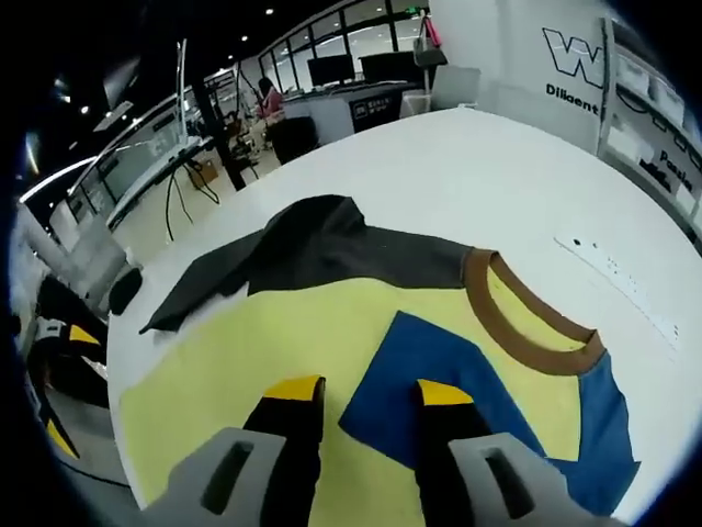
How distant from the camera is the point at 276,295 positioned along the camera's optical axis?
0.188 meters

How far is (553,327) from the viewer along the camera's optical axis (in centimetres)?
13.2

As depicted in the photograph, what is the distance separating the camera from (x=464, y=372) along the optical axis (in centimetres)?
12.7

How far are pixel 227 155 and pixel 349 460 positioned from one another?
71.5cm

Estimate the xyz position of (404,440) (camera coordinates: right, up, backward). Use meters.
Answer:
(0.023, -0.095, -0.106)

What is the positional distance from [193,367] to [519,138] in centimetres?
72.6

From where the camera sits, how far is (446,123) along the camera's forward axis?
1.573 ft

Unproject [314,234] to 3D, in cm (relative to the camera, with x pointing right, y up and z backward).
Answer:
(-4.8, 3.9, -21.6)

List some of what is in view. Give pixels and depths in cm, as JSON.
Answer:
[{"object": "collar", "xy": [538, 324], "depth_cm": 13.7}]

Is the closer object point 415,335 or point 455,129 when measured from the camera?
point 415,335

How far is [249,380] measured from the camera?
14.6 cm

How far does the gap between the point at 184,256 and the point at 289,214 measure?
0.209 m

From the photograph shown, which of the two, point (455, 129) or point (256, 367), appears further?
point (455, 129)

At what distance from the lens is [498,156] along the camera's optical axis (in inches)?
12.98

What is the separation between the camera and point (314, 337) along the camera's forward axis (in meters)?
0.161

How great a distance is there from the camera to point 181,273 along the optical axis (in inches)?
9.62

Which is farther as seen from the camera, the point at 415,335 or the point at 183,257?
the point at 183,257

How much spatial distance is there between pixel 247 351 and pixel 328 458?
0.103m
